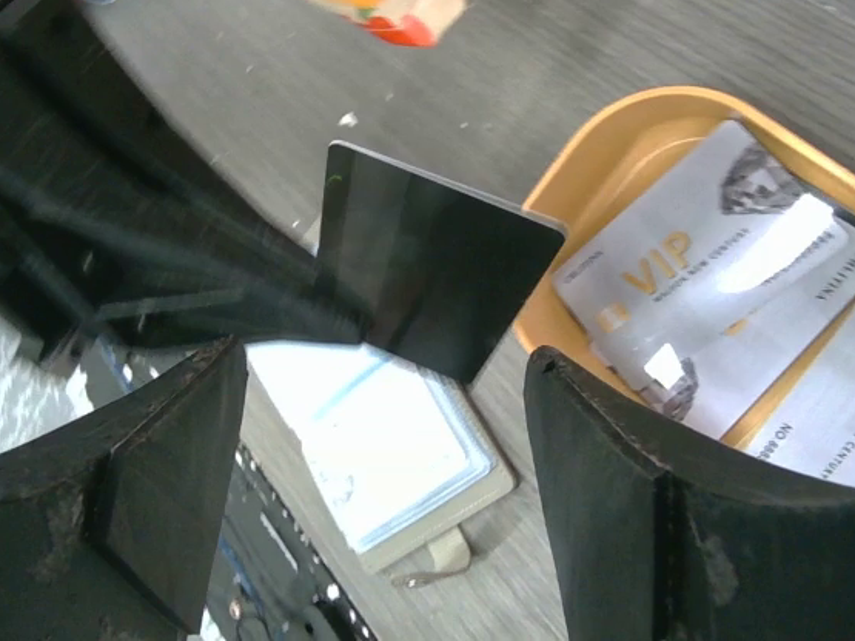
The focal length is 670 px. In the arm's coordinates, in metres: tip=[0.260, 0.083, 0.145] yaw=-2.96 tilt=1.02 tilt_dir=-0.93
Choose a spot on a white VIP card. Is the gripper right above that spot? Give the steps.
White VIP card: at (727, 231)
Where the gripper would land: (468, 345)
Error right in the picture ≈ 0.052 m
Error up in the picture ≈ 0.033 m
Picture right, in the arm's axes = (cos(yaw), sin(yaw)) = (cos(-2.96), sin(-2.96)) = (-0.984, -0.181)
Picture up, in the arm's axes = (-sin(yaw), cos(yaw)) = (0.181, -0.984)
Move = error right * picture right + error up * picture up = 0.052 * (-0.984, -0.181) + 0.033 * (0.181, -0.984) = (-0.045, -0.042) m
New position = tip + move = (0.260, 0.083) + (-0.045, -0.042) = (0.215, 0.041) m
Distance to move = sqrt((-0.045)^2 + (-0.042)^2) = 0.062 m
Lined up (within 0.02 m)? 0.062 >= 0.02, so no
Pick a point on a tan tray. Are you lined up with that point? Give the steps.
Tan tray: at (646, 131)
Where the gripper would land: (468, 345)
Error right in the picture ≈ 0.026 m
Error up in the picture ≈ 0.069 m
Picture right, in the arm's axes = (cos(yaw), sin(yaw)) = (cos(-2.96), sin(-2.96)) = (-0.984, -0.181)
Picture up, in the arm's axes = (-sin(yaw), cos(yaw)) = (0.181, -0.984)
Move = error right * picture right + error up * picture up = 0.026 * (-0.984, -0.181) + 0.069 * (0.181, -0.984) = (-0.013, -0.073) m
New position = tip + move = (0.260, 0.083) + (-0.013, -0.073) = (0.247, 0.010) m
Distance to move = sqrt((-0.013)^2 + (-0.073)^2) = 0.074 m
Lined up (within 0.02 m)? 0.074 >= 0.02, so no
